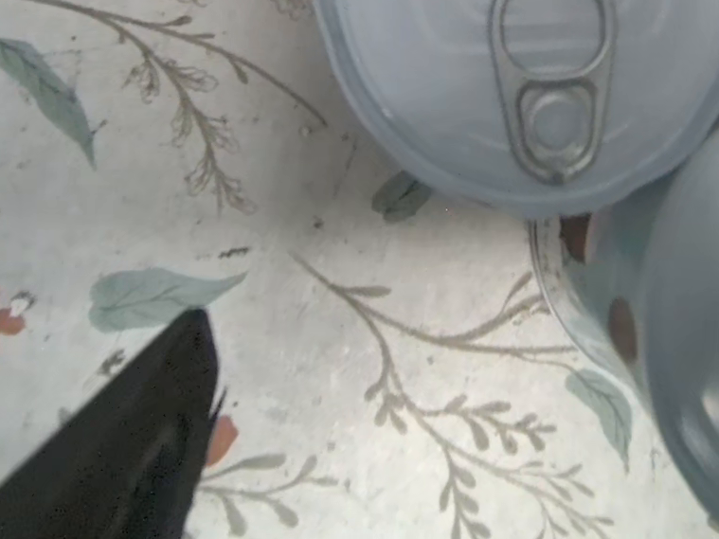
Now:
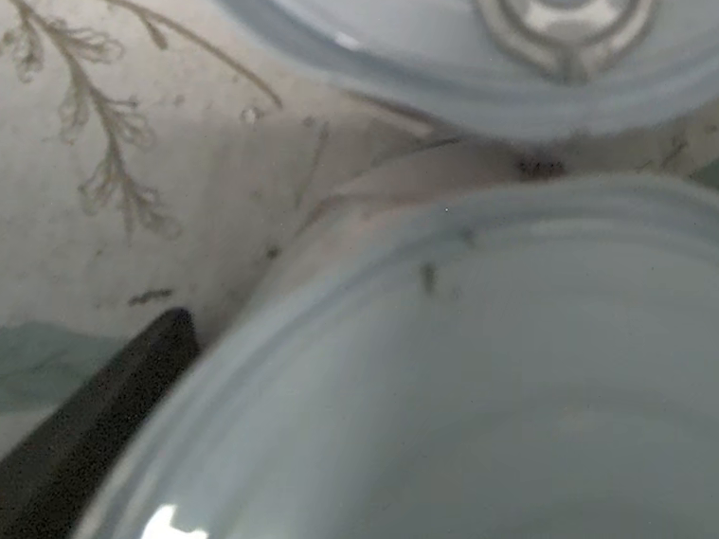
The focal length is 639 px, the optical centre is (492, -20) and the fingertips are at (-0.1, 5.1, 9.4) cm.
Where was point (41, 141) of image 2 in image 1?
[158, 145]
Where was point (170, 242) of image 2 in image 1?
[248, 216]
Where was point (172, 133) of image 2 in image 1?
[250, 141]
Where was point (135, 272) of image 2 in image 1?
[224, 235]
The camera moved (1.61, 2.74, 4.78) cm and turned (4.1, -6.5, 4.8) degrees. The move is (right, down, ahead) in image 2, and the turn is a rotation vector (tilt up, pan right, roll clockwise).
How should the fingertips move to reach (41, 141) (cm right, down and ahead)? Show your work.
Match in image 1: (158, 145)
Lens distortion: small
Without the rotation = (158, 145) rotated by (-4.1, 6.5, -4.8) degrees = (255, 209)
Parallax in x = 255 - 41 = 214 px
Pixels from centre = 255 - 492 = -237 px
Depth = (focal length * move right - pixels from centre * move ahead) / parallax = (639 * 1.61 - (-237) * 4.78) / 214 = (1028.79 - (-1132.86)) / 214 = 2161.65 / 214 = 10.1 cm
Right of the camera ~ -7.2 cm
Down from the camera ~ 2.4 cm
From the fingertips = (right, down, depth) - fingertips = (-7.2, 2.4, 10.1) - (-0.1, 5.1, 9.4) = (-7.1, -2.7, 0.7) cm
Is that point where the fingertips would close? no
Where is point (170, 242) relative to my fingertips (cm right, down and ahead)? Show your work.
Match in image 1: (248, 216)
Lens distortion: small
Without the rotation = (248, 216) rotated by (-4.1, 6.5, -4.8) degrees = (344, 277)
Parallax in x = 344 - 170 = 174 px
Pixels from centre = 344 - 492 = -148 px
Depth = (focal length * move right - pixels from centre * move ahead) / parallax = (639 * 1.61 - (-148) * 4.78) / 174 = (1028.79 - (-707.44)) / 174 = 1736.23 / 174 = 10.0 cm
Right of the camera ~ -5.0 cm
Down from the camera ~ 3.8 cm
From the fingertips = (right, down, depth) - fingertips = (-5.0, 3.8, 10.0) - (-0.1, 5.1, 9.4) = (-4.9, -1.3, 0.6) cm
Is that point where the fingertips would close? maybe
